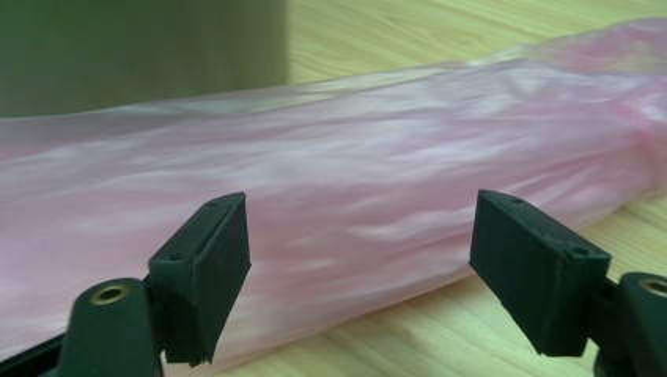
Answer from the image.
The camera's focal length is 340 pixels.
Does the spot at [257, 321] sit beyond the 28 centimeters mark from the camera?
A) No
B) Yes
A
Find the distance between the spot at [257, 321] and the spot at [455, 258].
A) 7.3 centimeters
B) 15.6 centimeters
A
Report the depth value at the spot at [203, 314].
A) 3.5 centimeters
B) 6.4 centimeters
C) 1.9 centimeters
B
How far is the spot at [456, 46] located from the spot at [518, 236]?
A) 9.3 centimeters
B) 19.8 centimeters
B
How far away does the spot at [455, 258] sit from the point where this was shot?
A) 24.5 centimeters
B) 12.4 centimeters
B
